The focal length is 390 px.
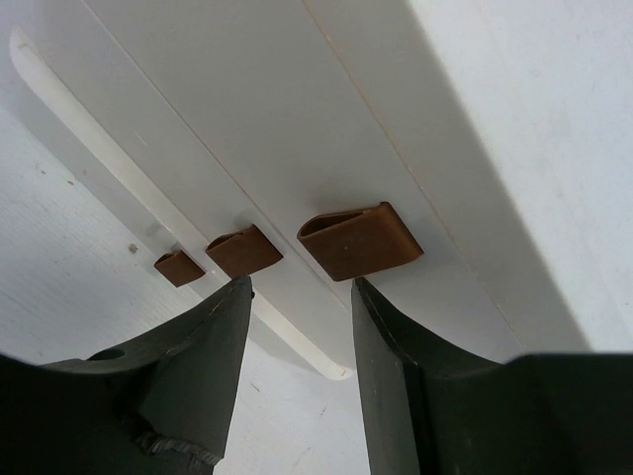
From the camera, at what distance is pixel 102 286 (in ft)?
0.819

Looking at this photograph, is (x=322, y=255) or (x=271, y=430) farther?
(x=271, y=430)

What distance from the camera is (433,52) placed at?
0.216 feet

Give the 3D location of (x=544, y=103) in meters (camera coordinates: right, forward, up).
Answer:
(0.060, 0.101, 0.037)

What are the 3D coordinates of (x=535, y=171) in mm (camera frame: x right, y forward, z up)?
(49, 86, 16)

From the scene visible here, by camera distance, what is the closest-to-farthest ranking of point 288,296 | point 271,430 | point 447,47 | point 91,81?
point 447,47 < point 91,81 < point 288,296 < point 271,430

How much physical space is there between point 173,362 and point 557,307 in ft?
0.288

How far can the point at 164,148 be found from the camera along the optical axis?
159 mm

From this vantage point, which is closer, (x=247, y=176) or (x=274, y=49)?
(x=274, y=49)

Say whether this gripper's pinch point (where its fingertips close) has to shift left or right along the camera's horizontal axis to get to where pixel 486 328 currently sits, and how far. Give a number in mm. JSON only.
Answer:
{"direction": "right", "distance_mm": 59}

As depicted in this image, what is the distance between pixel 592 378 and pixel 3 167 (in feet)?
0.937

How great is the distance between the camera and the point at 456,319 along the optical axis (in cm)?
12.4

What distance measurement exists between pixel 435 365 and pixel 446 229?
3.8cm

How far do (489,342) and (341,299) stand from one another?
6.4cm

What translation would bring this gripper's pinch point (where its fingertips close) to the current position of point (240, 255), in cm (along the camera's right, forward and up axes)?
(-2.9, 2.8, 1.1)

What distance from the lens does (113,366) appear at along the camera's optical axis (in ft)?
0.215

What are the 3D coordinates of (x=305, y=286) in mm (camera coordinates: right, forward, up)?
(-5, 181, -20)

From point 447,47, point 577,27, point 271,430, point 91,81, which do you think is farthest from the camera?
point 271,430

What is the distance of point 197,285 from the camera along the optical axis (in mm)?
271

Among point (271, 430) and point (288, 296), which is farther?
point (271, 430)

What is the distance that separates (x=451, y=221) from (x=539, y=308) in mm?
33

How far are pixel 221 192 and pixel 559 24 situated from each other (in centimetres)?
12.6

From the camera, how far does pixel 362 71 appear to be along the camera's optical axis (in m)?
0.075

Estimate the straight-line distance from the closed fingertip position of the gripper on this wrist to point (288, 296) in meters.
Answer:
0.056

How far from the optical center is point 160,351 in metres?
0.077

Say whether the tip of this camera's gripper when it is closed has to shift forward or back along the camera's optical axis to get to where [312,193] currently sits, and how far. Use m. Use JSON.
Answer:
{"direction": "back", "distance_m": 0.030}

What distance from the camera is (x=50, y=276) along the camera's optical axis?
0.234 meters
